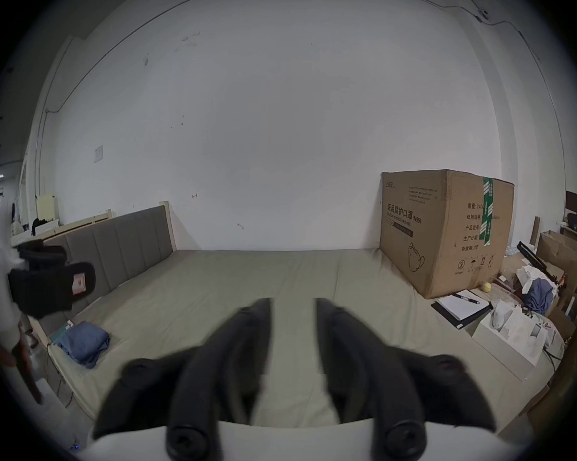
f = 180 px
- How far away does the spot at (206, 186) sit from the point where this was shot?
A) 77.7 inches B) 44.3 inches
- B
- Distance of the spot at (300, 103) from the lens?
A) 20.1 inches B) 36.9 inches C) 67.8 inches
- B
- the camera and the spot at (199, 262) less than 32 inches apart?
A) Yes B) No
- B
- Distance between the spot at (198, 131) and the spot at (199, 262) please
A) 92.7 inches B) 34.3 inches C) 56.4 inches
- B
